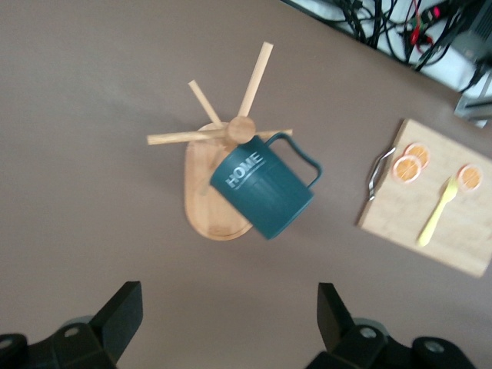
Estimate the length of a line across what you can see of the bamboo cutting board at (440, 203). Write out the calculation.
Real size ≈ 23.9 cm
Edges: (419, 252), (465, 148)
Apparent size = √((465 - 419)² + (252 - 148)²) = 114 px
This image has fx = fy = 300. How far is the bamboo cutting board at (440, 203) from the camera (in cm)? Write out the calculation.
Depth = focal length · real size / apparent size = 300 · 23.9 / 114 = 62.9 cm
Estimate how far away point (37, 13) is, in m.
0.477
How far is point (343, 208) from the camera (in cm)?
60.6
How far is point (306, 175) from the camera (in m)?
0.584
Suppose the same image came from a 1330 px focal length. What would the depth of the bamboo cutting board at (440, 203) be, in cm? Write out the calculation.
Depth = focal length · real size / apparent size = 1330 · 23.9 / 114 = 278.8 cm
